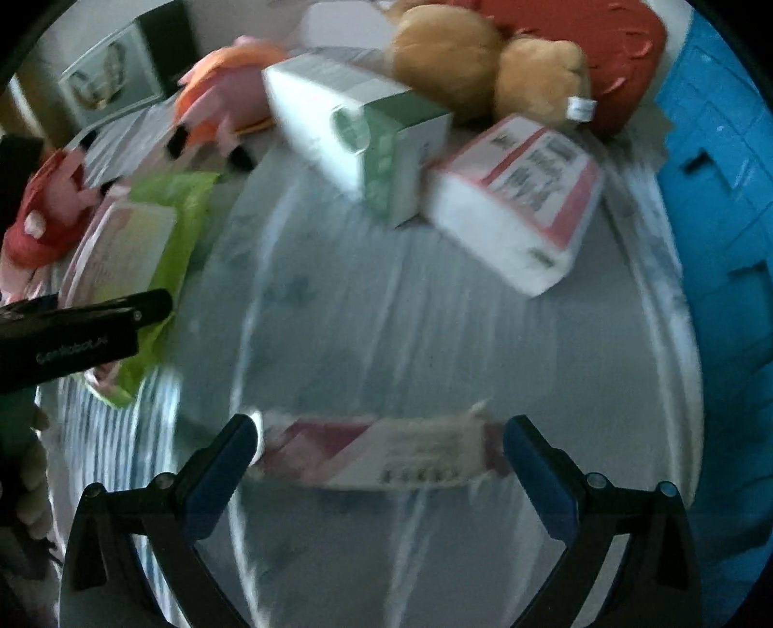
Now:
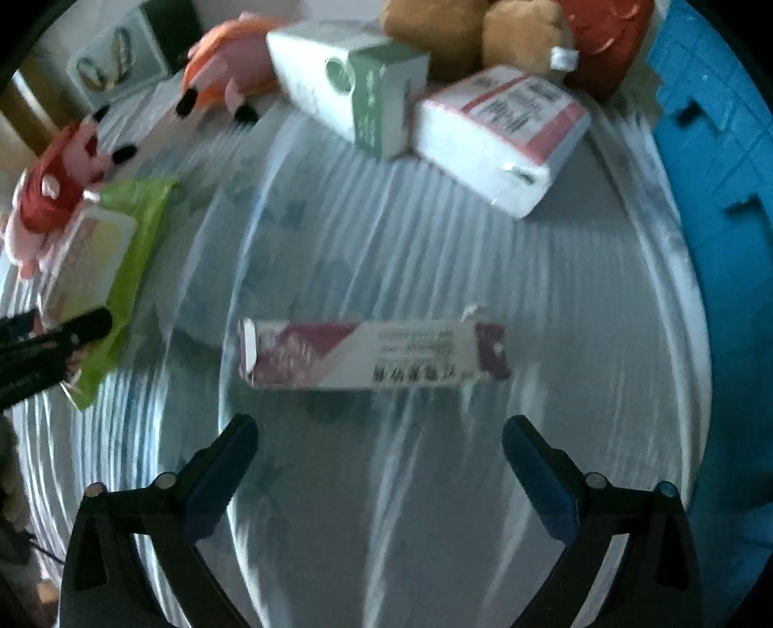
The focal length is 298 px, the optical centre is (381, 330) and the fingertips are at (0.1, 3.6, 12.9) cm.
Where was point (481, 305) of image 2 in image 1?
[490, 397]
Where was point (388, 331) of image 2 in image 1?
[396, 434]
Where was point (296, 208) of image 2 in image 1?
[300, 284]
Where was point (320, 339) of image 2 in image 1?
[329, 439]
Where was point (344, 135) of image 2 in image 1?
[348, 192]
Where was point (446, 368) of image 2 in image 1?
[452, 469]
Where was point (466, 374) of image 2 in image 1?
[472, 473]
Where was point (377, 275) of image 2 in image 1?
[387, 366]
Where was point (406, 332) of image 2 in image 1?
[414, 435]
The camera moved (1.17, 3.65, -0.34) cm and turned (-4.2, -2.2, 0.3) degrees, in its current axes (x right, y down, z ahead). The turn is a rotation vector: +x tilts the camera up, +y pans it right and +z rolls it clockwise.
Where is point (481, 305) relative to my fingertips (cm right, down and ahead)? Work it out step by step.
In image 1: (490, 397)
Lens distortion: small
With the camera's turn undone = (490, 397) rotated by (4.2, 2.2, -0.3) degrees = (502, 375)
Disparity in y = 375 − 305 = 70 px
Pixels from centre = 375 − 330 = 45 px
Depth = (focal length × move down − pixels from centre × move ahead) / disparity = (298 × 3.65 − 45 × (-0.34)) / 70 = (1087.7 − (-15.3)) / 70 = 1103 / 70 = 15.8 cm
Right of the camera ≈ 5.6 cm
Down from the camera ≈ -1.4 cm
Offset = (right, down, depth) − fingertips = (5.6, -1.4, 15.8) − (0.1, 3.6, 12.9) = (5.5, -5.0, 2.9) cm
Would the fingertips close on that exact spot? no
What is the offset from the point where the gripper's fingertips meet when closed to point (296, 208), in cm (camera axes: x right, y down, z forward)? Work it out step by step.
In image 1: (300, 284)
Lens distortion: too large to triangulate
Estimated depth ≈ 16.4 cm
Right of the camera ≈ -5.1 cm
Down from the camera ≈ -7.4 cm
Offset = (right, down, depth) − fingertips = (-5.1, -7.4, 16.4) − (0.1, 3.6, 12.9) = (-5.2, -11.0, 3.5) cm
Would the fingertips close on that exact spot? no
